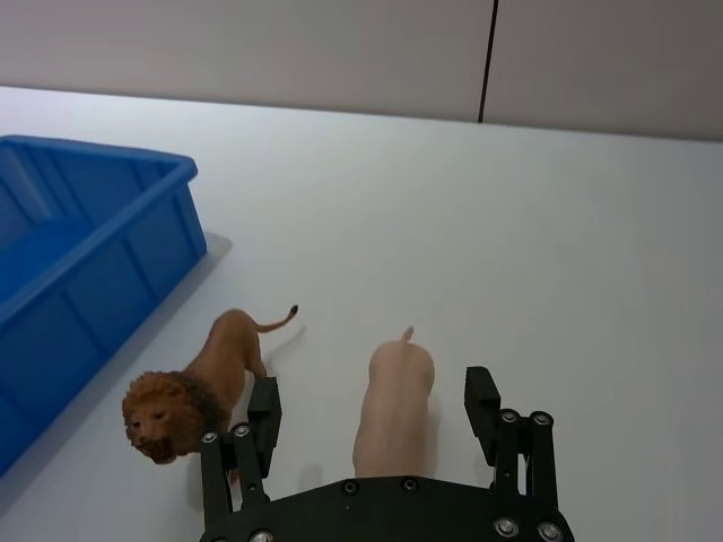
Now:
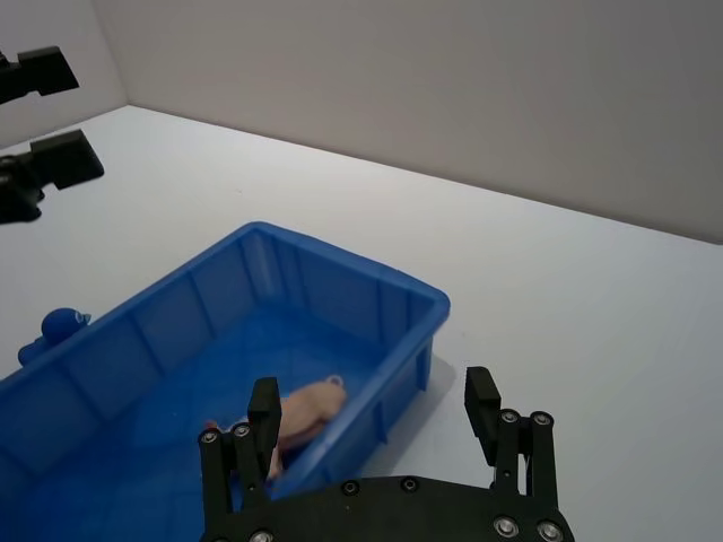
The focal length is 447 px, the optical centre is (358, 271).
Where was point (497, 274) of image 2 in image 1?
[274, 165]
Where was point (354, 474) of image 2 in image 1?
[129, 329]
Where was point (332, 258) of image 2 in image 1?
[86, 151]
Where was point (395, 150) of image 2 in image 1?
[182, 83]
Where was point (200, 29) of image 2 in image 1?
out of view
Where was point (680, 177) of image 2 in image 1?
[413, 62]
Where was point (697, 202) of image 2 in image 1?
[431, 83]
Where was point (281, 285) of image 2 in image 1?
[54, 201]
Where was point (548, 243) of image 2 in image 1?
[321, 136]
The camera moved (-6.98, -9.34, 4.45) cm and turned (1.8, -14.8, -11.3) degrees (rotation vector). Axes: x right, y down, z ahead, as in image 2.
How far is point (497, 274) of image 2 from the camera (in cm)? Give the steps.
Match in image 1: (274, 165)
Lens distortion: small
Corrected for the turn = (274, 165) rotated by (-1.8, 14.8, 11.3) degrees = (411, 178)
Parallax in y = 178 - 274 = -96 px
Pixels from centre = 178 - 271 = -93 px
Depth = (focal length * move down - pixels from centre * move ahead) / parallax = (447 * (-9.34) - (-93) * 4.45) / (-96) = (-4174.98 - (-413.85)) / (-96) = -3761.13 / (-96) = 39.2 cm
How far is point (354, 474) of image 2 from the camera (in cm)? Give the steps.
Match in image 1: (129, 329)
Lens distortion: small
Corrected for the turn = (129, 329) rotated by (-1.8, 14.8, 11.3) degrees = (252, 306)
Parallax in y = 306 - 474 = -168 px
Pixels from centre = 306 - 271 = 35 px
Depth = (focal length * move down - pixels from centre * move ahead) / parallax = (447 * (-9.34) - 35 * 4.45) / (-168) = (-4174.98 - 155.75) / (-168) = -4330.73 / (-168) = 25.8 cm
